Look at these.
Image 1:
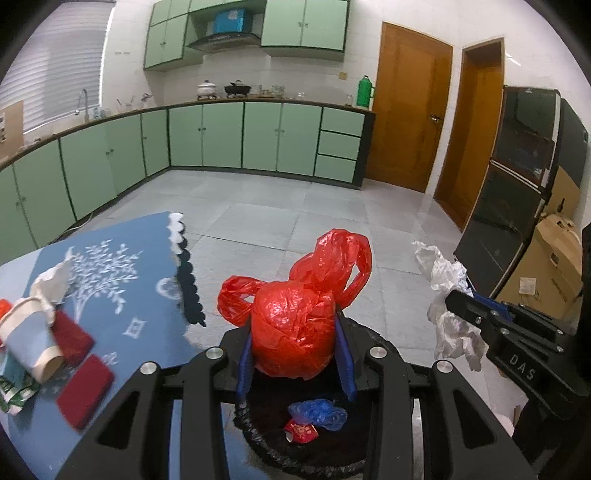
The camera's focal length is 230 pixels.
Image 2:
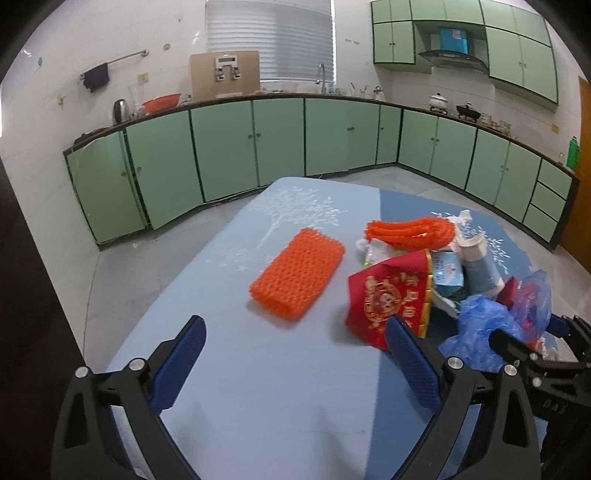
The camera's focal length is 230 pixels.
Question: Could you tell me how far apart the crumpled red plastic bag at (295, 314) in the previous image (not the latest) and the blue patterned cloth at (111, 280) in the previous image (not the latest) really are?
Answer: 11 in

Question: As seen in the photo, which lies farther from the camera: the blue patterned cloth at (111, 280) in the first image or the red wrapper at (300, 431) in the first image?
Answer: the red wrapper

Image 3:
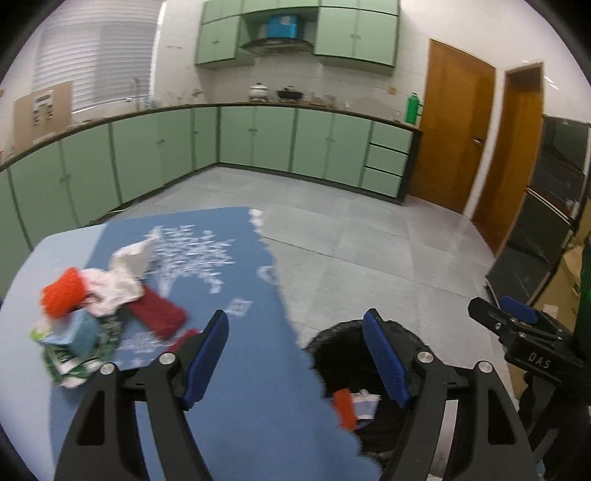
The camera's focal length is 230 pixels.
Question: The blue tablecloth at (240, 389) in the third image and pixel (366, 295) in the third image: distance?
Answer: 35 in

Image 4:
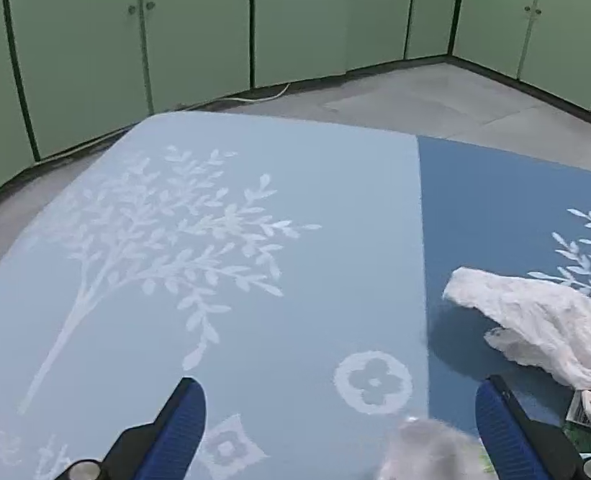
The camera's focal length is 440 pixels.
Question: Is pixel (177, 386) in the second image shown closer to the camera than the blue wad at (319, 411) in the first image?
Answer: yes

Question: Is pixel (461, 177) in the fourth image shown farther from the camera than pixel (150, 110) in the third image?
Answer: no

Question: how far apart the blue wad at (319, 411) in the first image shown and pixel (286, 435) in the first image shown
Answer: 4 in

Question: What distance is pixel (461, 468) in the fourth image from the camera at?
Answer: 5 in

